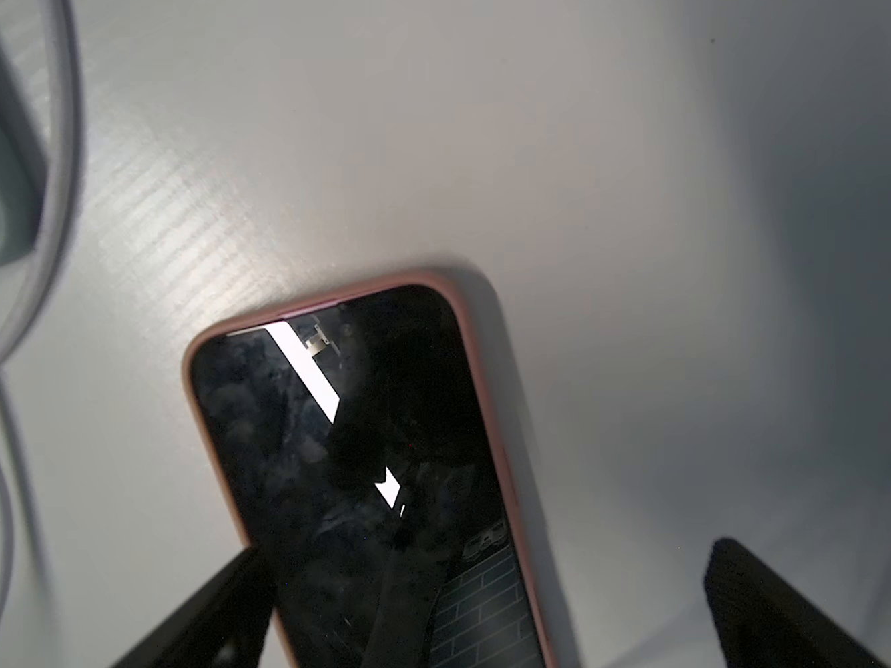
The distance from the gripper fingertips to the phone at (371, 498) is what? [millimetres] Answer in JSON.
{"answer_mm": 41}
